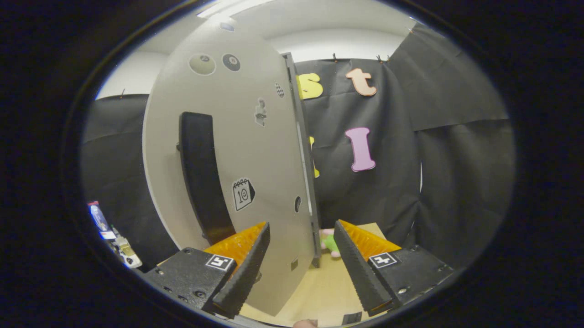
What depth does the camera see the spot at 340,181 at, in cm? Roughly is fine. 94 centimeters.
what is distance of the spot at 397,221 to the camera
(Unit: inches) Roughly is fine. 32 inches.
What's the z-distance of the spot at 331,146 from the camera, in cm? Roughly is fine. 92 centimeters.
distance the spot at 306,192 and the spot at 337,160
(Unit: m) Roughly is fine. 0.56 meters.
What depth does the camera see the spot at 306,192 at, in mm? 435 millimeters.
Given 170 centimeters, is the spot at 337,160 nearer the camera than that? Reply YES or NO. YES.
